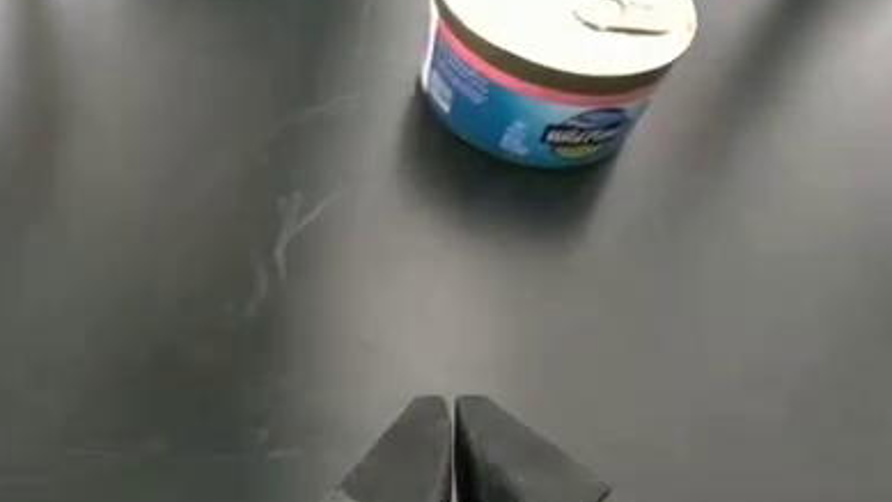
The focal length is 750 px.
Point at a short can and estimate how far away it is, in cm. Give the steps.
Location: (565, 10)
Opposite edges: (433, 27), (676, 57)
Apparent span = sqrt((676 - 433)**2 + (57 - 27)**2) = 245 px
Physical span ~ 7.3 cm
Depth = focal length * physical span / apparent span = 750 * 7.3 / 245 = 22.3 cm
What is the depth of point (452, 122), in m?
0.243
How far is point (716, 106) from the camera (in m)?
0.273
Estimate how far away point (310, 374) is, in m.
0.191
